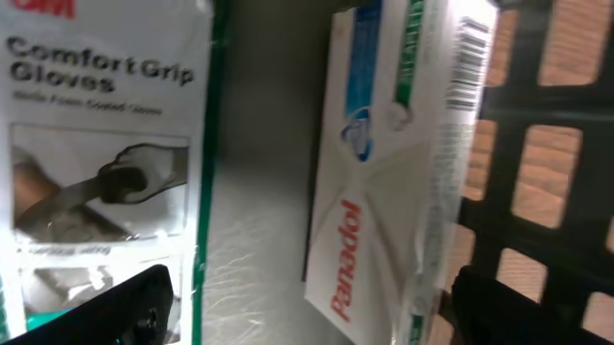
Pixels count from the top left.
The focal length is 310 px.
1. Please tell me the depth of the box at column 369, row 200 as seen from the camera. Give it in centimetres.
~11.0 centimeters.
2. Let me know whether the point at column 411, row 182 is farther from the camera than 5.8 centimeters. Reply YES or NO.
YES.
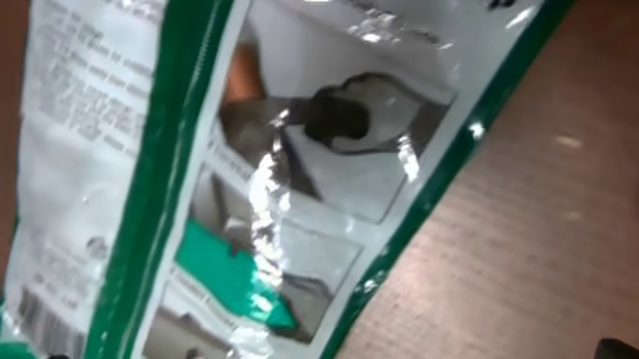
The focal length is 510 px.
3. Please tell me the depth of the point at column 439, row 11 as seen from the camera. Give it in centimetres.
~10.4 centimeters.
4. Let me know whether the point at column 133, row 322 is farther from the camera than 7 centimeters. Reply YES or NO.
YES.
